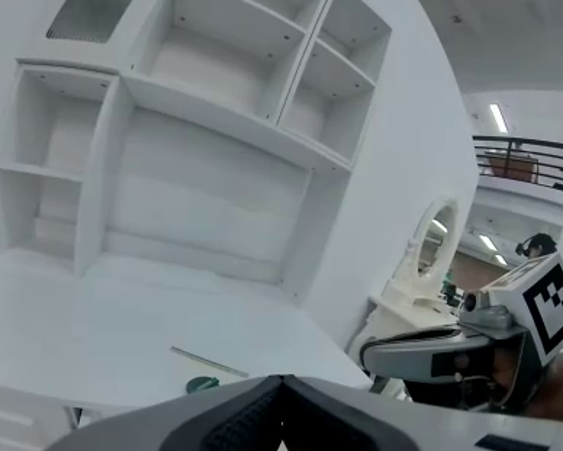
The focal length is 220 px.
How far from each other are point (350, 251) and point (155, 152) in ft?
3.17

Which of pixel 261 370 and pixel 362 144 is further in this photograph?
pixel 362 144

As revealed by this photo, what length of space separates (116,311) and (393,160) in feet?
4.33

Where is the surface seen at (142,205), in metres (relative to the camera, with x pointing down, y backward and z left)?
(-0.084, -0.683, 0.468)

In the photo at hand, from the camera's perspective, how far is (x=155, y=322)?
393 millimetres

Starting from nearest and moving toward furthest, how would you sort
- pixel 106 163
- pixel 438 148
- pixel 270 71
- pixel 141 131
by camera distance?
pixel 106 163, pixel 141 131, pixel 270 71, pixel 438 148

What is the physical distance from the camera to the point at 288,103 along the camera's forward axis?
1.927 ft

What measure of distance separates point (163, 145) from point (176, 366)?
67.3 cm

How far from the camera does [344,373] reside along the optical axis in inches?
16.94

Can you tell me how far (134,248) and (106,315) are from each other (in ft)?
1.22

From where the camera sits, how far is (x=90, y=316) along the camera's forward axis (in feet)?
1.06

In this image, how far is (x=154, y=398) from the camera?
221mm

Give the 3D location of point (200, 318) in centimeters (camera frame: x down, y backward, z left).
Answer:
(21.8, -47.3, 19.5)

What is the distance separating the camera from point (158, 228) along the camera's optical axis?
0.71 metres

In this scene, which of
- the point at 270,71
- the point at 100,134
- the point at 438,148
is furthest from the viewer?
the point at 438,148

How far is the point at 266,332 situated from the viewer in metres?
0.51

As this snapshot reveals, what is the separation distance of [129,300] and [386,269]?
134.5 centimetres

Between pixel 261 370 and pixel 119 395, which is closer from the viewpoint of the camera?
pixel 119 395

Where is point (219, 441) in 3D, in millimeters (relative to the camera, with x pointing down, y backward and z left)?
(65, -45, 19)

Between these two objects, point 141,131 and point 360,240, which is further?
point 360,240

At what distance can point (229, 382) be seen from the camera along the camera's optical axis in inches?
12.06

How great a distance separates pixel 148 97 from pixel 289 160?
52.1 centimetres

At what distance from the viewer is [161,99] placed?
53.7 centimetres
